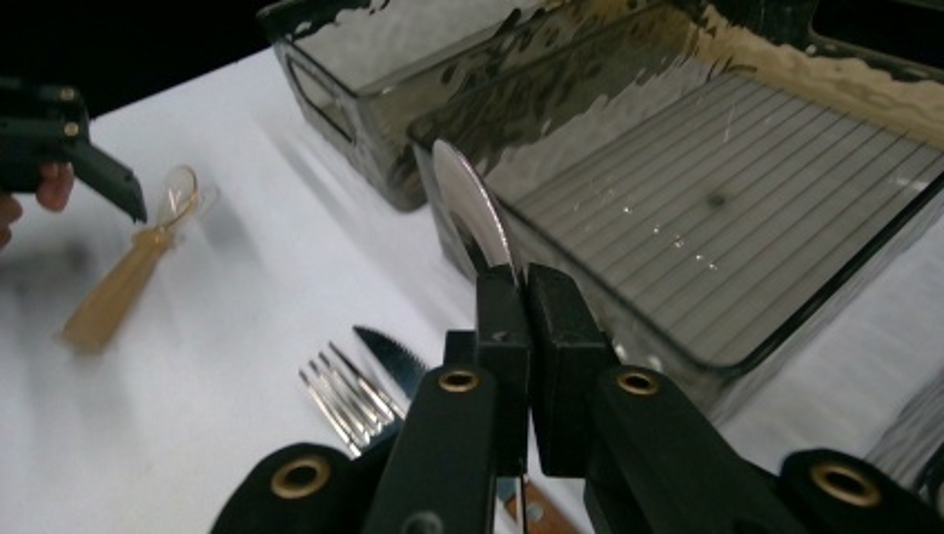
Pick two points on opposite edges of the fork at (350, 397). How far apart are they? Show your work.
Actual span ≈ 2.3 cm
Edges: (326, 417), (370, 382)
Apparent span = √((370 − 326)² + (417 − 382)²) = 56 px
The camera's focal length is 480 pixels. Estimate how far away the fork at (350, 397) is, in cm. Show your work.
Depth = focal length × actual span ÷ apparent span = 480 × 2.3 ÷ 56 = 19.7 cm
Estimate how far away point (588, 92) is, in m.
0.26
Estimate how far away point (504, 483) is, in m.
0.17
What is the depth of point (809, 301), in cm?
12.4
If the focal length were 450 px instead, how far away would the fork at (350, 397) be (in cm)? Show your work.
Depth = focal length × actual span ÷ apparent span = 450 × 2.3 ÷ 56 = 18.5 cm
